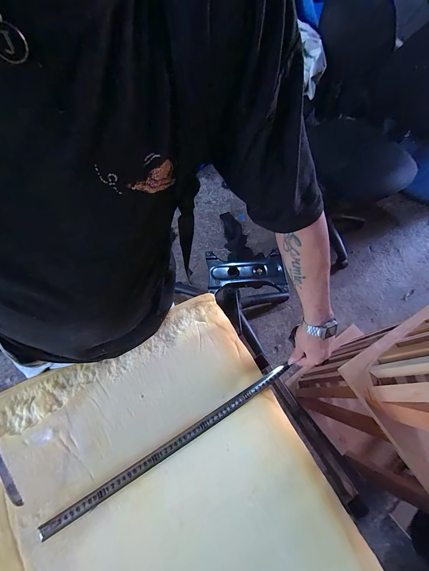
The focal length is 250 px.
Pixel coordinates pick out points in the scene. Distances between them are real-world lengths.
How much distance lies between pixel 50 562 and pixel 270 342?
3.357 ft

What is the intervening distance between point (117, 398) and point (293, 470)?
1.169 feet

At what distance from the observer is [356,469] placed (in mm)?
1046

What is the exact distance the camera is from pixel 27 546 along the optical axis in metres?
0.396

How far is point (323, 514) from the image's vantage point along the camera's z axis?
1.408 feet

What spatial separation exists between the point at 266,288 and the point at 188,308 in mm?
831

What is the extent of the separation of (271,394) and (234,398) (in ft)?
0.249

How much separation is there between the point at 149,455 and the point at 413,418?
54.3 cm

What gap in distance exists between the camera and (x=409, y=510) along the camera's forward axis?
3.319ft

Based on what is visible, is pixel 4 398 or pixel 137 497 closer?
pixel 137 497

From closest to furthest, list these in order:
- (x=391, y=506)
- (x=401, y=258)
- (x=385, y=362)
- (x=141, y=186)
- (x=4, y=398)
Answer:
(x=141, y=186) < (x=4, y=398) < (x=385, y=362) < (x=391, y=506) < (x=401, y=258)

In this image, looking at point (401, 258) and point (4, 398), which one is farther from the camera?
point (401, 258)

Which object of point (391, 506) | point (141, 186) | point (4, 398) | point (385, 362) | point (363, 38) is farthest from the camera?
point (363, 38)

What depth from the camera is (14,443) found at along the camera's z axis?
45.6 cm

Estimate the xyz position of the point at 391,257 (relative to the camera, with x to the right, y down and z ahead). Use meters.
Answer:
(1.064, -0.171, 1.510)

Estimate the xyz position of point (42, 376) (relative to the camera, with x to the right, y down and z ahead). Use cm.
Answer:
(-35.2, 18.7, 51.4)

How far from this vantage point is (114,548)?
40.3 cm

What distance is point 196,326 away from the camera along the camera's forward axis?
56.1 centimetres

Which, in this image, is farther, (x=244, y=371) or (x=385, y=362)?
(x=385, y=362)

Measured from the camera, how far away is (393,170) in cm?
123.6

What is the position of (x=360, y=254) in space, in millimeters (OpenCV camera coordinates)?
(883, -187, 1521)

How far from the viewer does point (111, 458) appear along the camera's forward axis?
1.496 ft

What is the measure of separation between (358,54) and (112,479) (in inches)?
71.76
